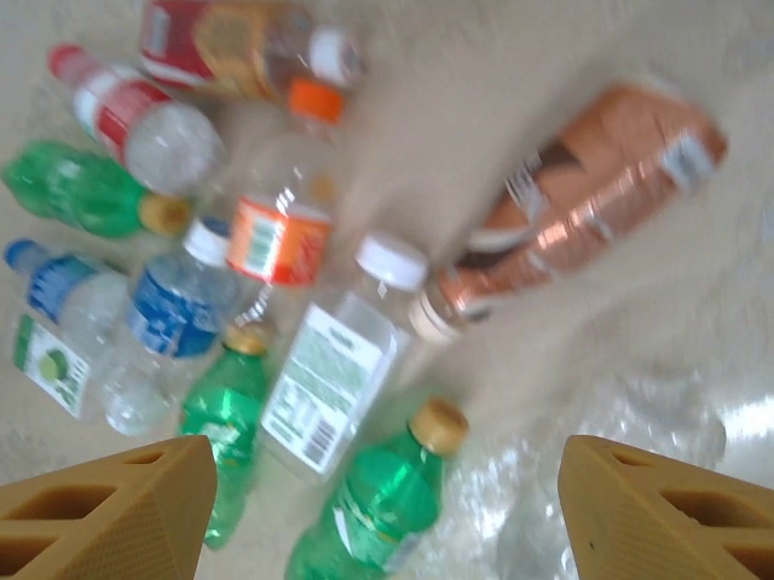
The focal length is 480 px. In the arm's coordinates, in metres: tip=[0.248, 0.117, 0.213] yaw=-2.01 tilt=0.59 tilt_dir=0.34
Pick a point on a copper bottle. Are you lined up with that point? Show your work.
Copper bottle: at (593, 193)
Where the gripper would land: (537, 327)
Error right in the image ≈ 0.030 m
Error up in the image ≈ 0.066 m
Image right, in the arm's axes = (cos(yaw), sin(yaw)) = (cos(-2.01), sin(-2.01)) = (-0.425, -0.905)
Image up, in the arm's axes = (-sin(yaw), cos(yaw)) = (0.905, -0.425)
Move = error right × image right + error up × image up = 0.030 × (-0.425, -0.905) + 0.066 × (0.905, -0.425) = (0.047, -0.055) m
New position = tip + move = (0.248, 0.117) + (0.047, -0.055) = (0.295, 0.062) m
Distance to move = √(0.047² + (-0.055)²) = 0.072 m
Lined up (within 0.02 m)? 0.072 ≥ 0.02, so no
